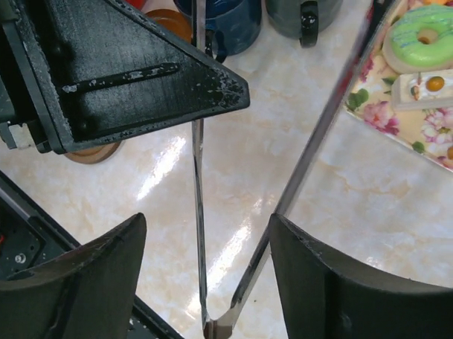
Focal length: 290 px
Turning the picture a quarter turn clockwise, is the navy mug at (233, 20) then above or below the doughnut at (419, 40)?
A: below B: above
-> B: above
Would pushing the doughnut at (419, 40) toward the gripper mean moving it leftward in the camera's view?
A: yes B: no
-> A: yes
